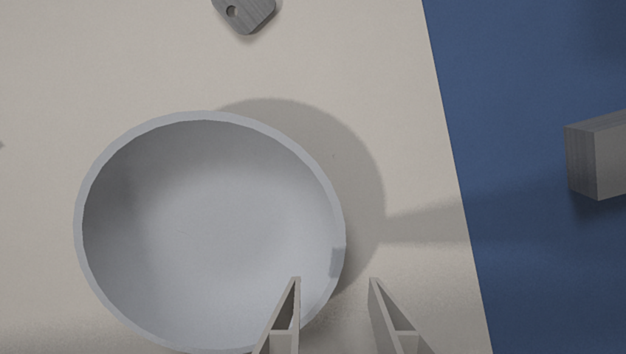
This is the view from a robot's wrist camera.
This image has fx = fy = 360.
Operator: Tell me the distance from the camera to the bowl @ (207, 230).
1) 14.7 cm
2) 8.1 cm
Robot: 1
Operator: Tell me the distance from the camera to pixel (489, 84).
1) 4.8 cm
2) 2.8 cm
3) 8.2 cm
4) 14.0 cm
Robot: 4
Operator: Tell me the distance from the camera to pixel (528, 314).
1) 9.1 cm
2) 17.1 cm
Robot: 2
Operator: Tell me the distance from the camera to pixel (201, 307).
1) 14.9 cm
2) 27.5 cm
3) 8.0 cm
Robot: 1
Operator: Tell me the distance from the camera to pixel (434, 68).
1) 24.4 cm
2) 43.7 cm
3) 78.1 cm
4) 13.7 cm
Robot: 4
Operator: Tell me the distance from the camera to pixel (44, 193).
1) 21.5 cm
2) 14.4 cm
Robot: 2
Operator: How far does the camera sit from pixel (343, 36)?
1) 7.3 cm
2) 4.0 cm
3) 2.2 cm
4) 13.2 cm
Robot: 4
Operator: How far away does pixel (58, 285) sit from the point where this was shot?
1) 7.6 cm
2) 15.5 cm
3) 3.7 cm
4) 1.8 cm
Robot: 2
